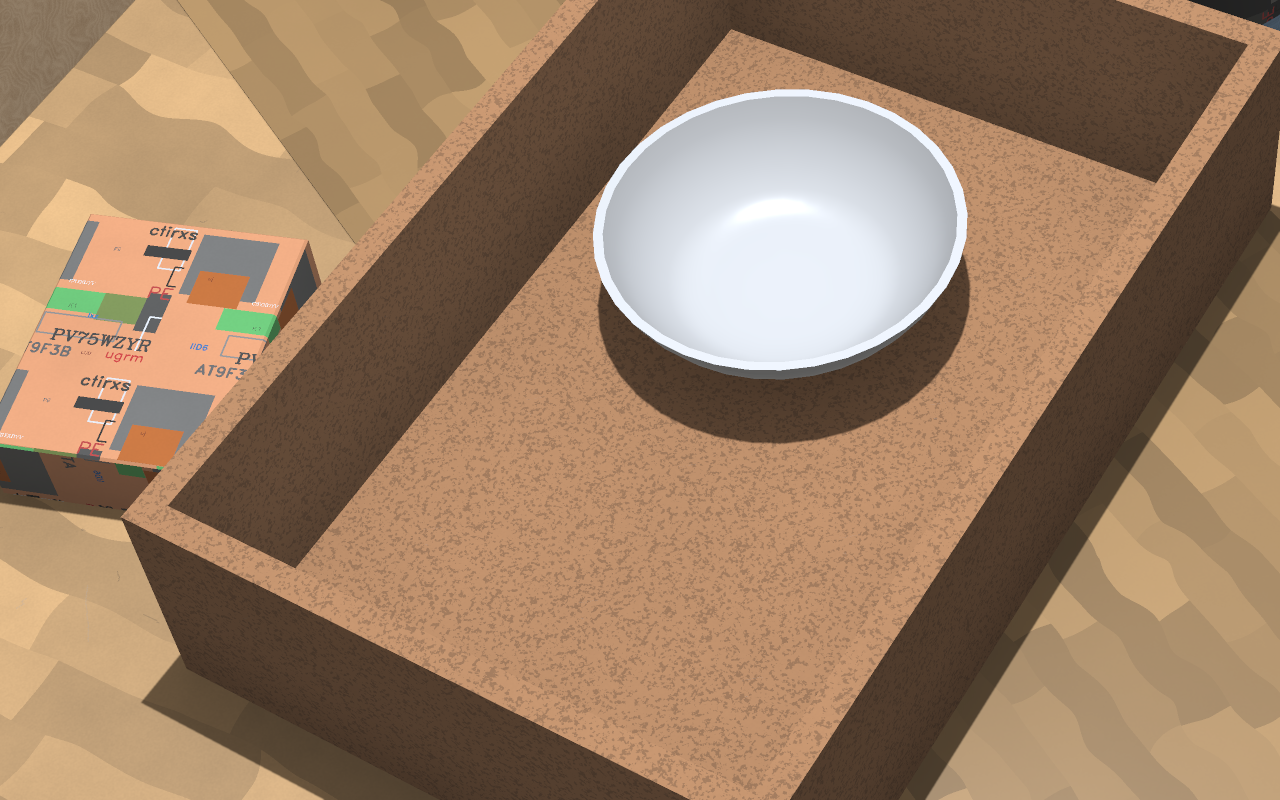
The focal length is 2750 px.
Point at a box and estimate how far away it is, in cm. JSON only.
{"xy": [141, 352], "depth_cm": 83.5}
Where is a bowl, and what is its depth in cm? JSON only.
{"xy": [780, 232], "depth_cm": 86.2}
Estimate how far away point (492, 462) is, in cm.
82.3
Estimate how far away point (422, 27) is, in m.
0.947
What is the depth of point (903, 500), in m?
0.799
